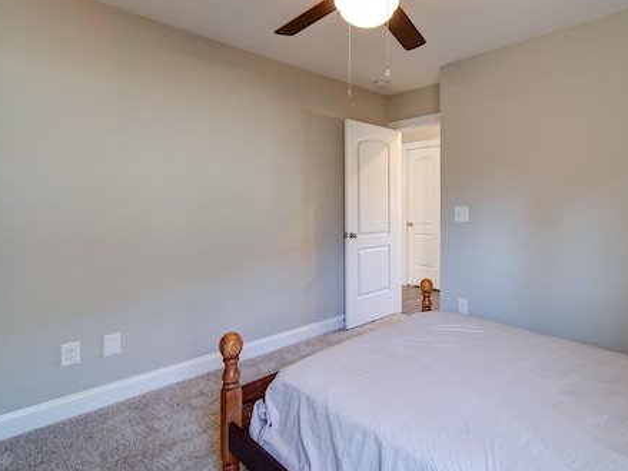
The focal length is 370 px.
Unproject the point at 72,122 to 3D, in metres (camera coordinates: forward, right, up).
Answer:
(2.39, -1.39, 0.68)

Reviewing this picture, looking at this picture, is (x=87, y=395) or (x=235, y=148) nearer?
(x=87, y=395)

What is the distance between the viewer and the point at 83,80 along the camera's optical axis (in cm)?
240

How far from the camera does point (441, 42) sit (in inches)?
101

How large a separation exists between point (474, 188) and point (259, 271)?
192 centimetres

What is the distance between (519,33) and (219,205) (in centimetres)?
256

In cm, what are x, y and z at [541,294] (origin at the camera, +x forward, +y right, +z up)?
(251, 167, -43)

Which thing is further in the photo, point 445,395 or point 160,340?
point 160,340

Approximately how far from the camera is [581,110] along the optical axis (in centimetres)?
222

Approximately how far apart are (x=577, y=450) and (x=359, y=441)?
630 millimetres

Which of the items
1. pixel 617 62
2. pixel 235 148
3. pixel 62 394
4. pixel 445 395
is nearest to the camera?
pixel 445 395

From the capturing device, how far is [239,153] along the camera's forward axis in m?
3.04

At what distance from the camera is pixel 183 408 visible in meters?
2.51

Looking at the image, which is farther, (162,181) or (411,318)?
(162,181)

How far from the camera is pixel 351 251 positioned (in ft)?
12.0

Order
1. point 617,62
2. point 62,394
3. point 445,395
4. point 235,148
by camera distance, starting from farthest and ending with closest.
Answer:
point 235,148 → point 62,394 → point 617,62 → point 445,395

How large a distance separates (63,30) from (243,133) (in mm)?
1209

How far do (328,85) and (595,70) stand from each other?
224 centimetres

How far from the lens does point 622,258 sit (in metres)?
2.10

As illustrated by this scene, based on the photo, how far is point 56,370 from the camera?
2.48 m

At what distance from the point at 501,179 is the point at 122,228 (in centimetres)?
271

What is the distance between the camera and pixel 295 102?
332 centimetres

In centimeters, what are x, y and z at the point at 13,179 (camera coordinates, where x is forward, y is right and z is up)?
(227, -159, 32)
